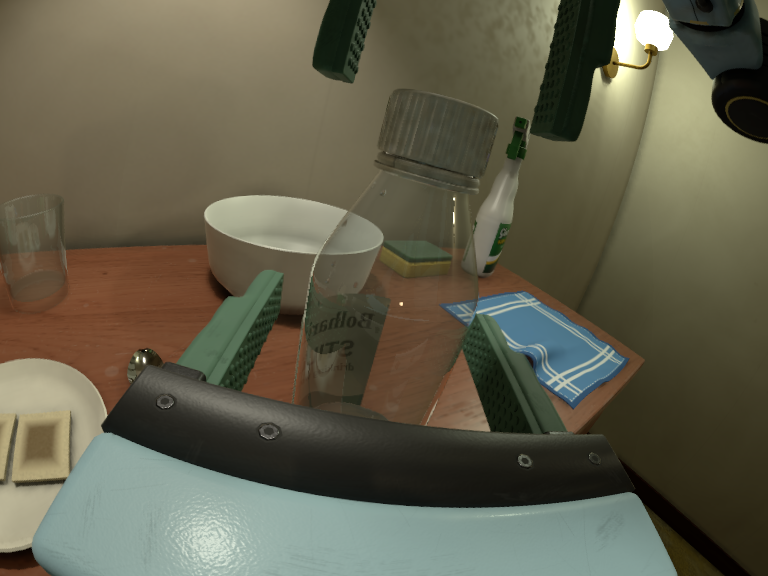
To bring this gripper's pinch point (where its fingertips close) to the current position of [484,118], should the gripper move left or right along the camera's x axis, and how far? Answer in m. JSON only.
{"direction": "right", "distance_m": 0.030}

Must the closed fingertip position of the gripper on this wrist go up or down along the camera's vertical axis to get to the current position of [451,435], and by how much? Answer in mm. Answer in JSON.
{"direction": "down", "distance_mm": 19}

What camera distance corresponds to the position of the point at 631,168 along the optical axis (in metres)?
1.079

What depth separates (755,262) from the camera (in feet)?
2.281

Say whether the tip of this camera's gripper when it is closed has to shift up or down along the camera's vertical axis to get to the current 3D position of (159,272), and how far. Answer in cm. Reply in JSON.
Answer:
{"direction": "up", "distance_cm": 2.8}

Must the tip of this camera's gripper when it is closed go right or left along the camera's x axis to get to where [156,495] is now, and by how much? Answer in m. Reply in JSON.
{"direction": "left", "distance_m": 0.030}

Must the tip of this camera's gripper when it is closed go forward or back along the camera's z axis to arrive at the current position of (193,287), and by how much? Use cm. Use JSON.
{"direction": "forward", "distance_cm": 16.4}

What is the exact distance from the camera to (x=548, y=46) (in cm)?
56.9

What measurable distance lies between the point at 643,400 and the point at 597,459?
150.8 centimetres

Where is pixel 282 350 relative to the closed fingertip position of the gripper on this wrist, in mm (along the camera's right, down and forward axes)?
(-81, 40, 118)

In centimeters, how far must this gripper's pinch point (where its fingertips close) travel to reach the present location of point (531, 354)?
23.7

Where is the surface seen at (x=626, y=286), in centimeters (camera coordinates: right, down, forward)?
(99.1, -0.6, 116.1)

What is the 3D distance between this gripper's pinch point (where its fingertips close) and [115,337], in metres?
0.226

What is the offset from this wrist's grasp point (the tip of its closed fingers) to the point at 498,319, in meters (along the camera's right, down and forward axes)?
(0.150, 0.030, 0.272)

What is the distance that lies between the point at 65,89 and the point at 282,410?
1.523 ft

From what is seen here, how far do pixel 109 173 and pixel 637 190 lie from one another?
1.585 meters

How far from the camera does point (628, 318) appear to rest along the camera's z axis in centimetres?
115.6

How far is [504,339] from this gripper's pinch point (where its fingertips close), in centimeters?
5.6

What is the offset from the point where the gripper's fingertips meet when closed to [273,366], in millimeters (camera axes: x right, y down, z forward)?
(-82, 49, 98)

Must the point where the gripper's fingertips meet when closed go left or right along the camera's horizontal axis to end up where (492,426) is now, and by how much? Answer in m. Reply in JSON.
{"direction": "right", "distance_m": 0.041}
